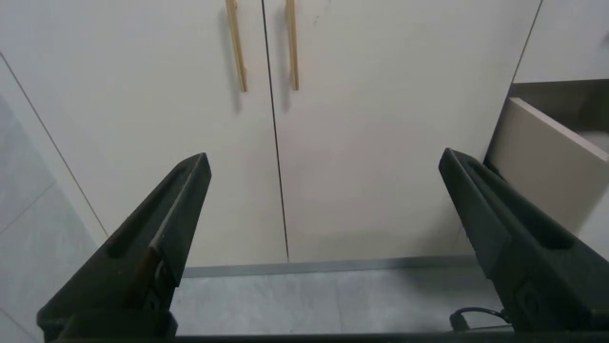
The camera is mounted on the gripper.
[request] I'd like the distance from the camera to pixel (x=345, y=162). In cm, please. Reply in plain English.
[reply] The z-distance from the camera to pixel (x=345, y=162) is 59.1 centimeters.
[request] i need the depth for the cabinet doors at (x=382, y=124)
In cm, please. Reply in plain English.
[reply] From the lens, the cabinet doors at (x=382, y=124) is about 54.8 centimeters away.
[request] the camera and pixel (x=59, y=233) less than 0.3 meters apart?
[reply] no
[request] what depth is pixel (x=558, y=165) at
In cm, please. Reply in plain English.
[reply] In camera coordinates, pixel (x=558, y=165) has a depth of 45.8 centimeters.
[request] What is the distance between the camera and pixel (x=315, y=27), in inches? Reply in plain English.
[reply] The range from the camera to pixel (x=315, y=27) is 17.5 inches.
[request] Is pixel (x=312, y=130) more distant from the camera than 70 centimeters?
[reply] no
